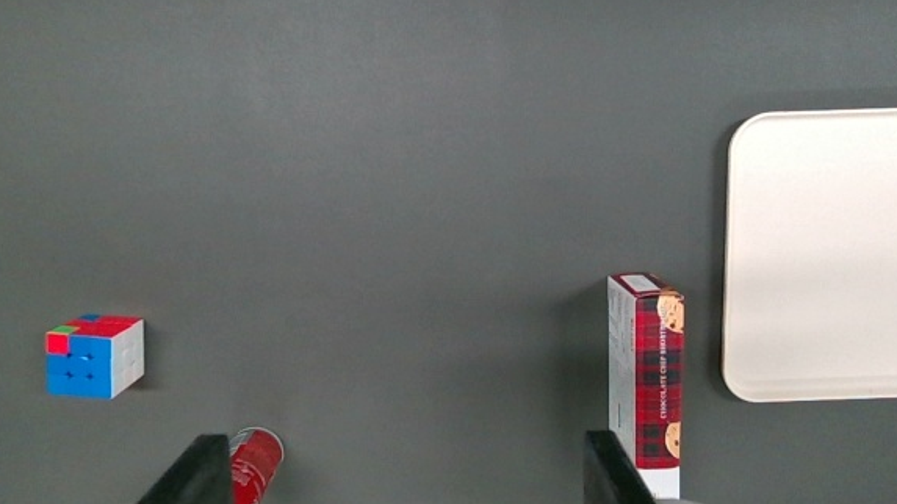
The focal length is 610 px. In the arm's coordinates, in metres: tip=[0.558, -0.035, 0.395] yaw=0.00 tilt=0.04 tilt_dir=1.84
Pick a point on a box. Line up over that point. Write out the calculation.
Box: at (644, 367)
Going straight down, the gripper lands at: (436, 242)
Gap right in the picture ~ 0.165 m
Gap up in the picture ~ -0.089 m
Picture right, in the arm's axes = (cos(yaw), sin(yaw)) = (cos(0.00), sin(0.00)) = (1.000, 0.000)
Picture up, in the arm's axes = (-sin(yaw), cos(yaw)) = (0.000, 1.000)
Move = gap right * picture right + gap up * picture up = 0.165 * (1.000, 0.000) + (-0.089) * (0.000, 1.000) = (0.165, -0.089) m
Goal = tip + move = (0.558, -0.035) + (0.165, -0.089) = (0.723, -0.124) m
Distance to move = sqrt(0.165**2 + (-0.089)**2) = 0.187 m
Lined up before moving (within 0.02 m)? 0.187 >= 0.02, so no
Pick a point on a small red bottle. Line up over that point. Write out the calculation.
Small red bottle: at (248, 479)
Going straight down, the gripper lands at: (436, 242)
Gap right in the picture ~ -0.156 m
Gap up in the picture ~ -0.186 m
Picture right, in the arm's axes = (cos(yaw), sin(yaw)) = (cos(0.00), sin(0.00)) = (1.000, 0.000)
Picture up, in the arm's axes = (-sin(yaw), cos(yaw)) = (0.000, 1.000)
Move = gap right * picture right + gap up * picture up = -0.156 * (1.000, 0.000) + (-0.186) * (0.000, 1.000) = (-0.156, -0.186) m
Goal = tip + move = (0.558, -0.035) + (-0.156, -0.186) = (0.402, -0.221) m
Distance to move = sqrt((-0.156)**2 + (-0.186)**2) = 0.243 m
Lined up before moving (within 0.02 m)? 0.243 >= 0.02, so no
